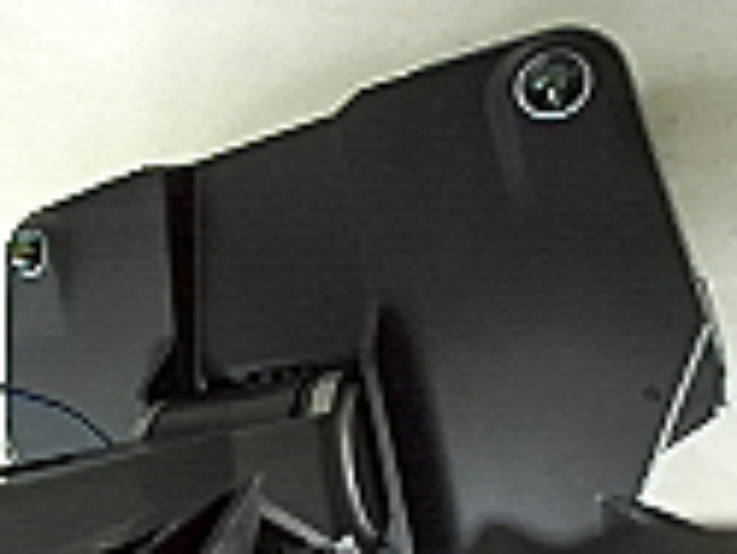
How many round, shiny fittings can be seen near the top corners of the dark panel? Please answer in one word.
Two
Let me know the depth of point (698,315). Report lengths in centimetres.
approx. 36.4 centimetres
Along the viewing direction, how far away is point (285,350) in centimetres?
approx. 47.7 centimetres
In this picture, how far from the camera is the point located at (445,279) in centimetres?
approx. 41.2 centimetres
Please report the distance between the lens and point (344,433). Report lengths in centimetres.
approx. 34.2 centimetres
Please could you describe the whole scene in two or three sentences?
A dark grey or black panel with rounded corners and round metallic fittings fills most of the view, set against a plain, pale background. Other dark parts overlap it along the bottom, and a thin, dark blue curved line runs across the lower left. The picture is rather blurry.
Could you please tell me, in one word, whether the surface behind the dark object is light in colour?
Yes
